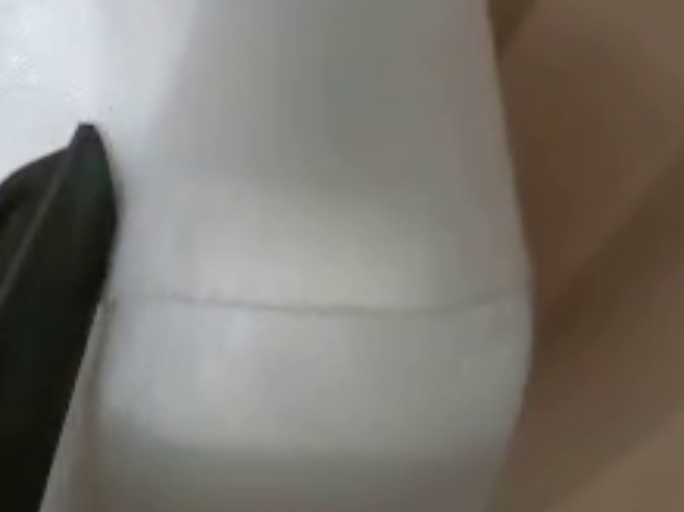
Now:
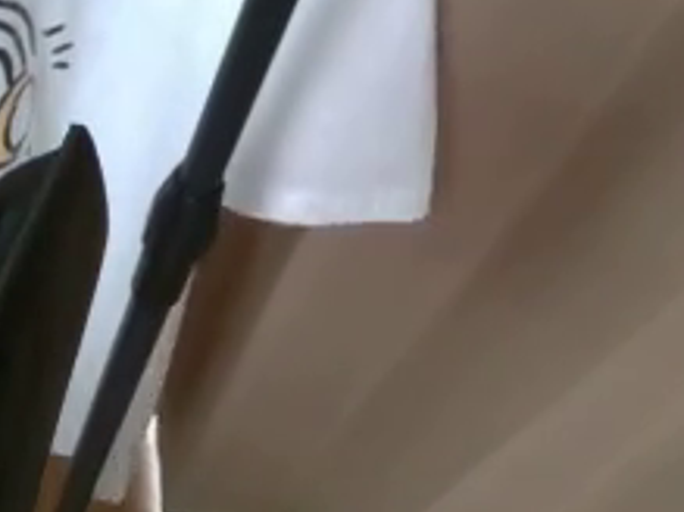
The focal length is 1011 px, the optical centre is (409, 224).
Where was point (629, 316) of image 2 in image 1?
[667, 400]
